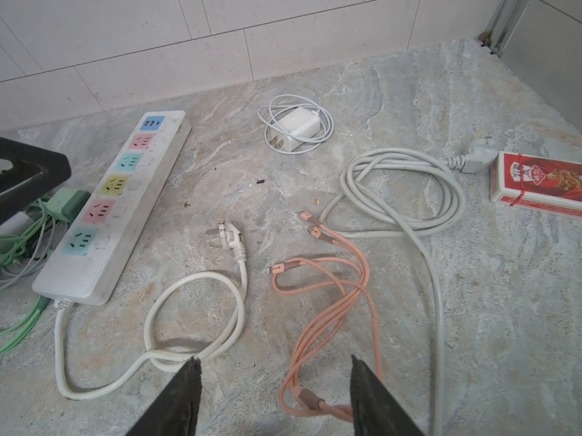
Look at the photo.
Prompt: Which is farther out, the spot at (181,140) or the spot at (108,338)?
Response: spot at (181,140)

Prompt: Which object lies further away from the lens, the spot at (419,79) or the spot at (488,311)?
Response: spot at (419,79)

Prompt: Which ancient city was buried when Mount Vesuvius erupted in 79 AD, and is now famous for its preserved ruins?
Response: Pompeii was buried by the eruption of Mount Vesuvius in 79 AD.

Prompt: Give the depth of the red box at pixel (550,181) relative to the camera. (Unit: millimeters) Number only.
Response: 280

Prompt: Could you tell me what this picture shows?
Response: Several cables, a white power strip with colourful sockets, a white charger and a small printed box are spread out on a grey marbled surface, with dark gripper fingers at the bottom edge.

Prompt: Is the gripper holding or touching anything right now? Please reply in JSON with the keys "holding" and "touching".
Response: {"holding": null, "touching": null}

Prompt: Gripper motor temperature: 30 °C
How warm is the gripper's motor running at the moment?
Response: The gripper motor is at 30 °C.

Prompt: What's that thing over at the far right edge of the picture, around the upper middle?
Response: It's a small red and white box with a picture printed on it.

